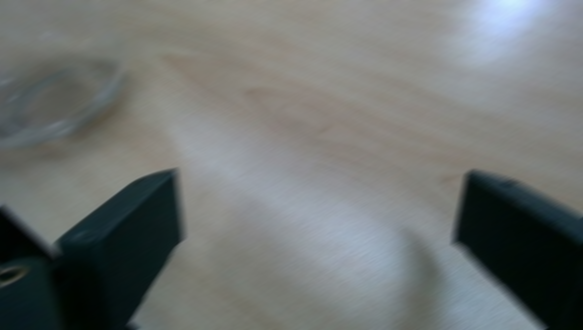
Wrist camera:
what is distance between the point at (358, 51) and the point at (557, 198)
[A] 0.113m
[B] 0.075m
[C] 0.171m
A
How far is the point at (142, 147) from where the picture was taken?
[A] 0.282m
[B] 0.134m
B
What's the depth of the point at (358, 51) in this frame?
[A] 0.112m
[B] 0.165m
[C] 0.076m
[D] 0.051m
B
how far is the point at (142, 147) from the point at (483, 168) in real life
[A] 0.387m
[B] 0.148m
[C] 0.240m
B
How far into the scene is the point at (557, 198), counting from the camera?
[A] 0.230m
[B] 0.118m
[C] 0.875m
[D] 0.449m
B
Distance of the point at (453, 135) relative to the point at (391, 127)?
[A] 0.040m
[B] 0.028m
B
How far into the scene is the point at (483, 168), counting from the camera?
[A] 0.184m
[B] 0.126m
B
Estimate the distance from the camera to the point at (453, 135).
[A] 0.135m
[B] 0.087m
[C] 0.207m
A
